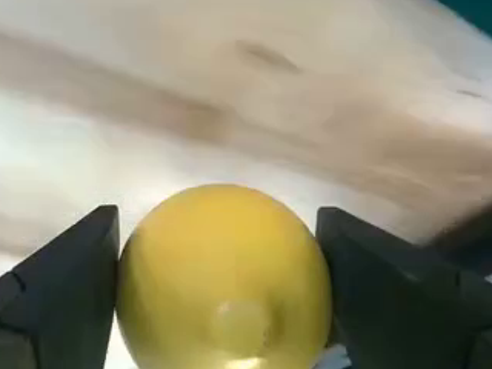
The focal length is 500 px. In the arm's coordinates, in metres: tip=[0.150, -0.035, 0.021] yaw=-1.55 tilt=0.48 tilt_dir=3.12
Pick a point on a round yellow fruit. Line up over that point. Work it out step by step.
Round yellow fruit: pixel (222, 269)
Spot straight below the gripper: (234, 228)
Error right in the image ≈ -0.004 m
Error up in the image ≈ 0.015 m (measured in the arm's xy plane; from this camera angle, the point appears below the landing spot)
Image right, in the arm's axes = (cos(yaw), sin(yaw)) = (cos(-1.55), sin(-1.55)) = (0.021, -1.000)
Image up, in the arm's axes = (-sin(yaw), cos(yaw)) = (1.000, 0.021)
Move = error right · image right + error up · image up = -0.004 · (0.021, -1.000) + 0.015 · (1.000, 0.021) = (0.015, 0.004) m
Goal = tip + move = (0.150, -0.035) + (0.015, 0.004) = (0.165, -0.031) m
Length of the move = √(0.015² + 0.004²) = 0.016 m
Lined up to begin with (within 0.02 m)? 0.016 < 0.02, so yes
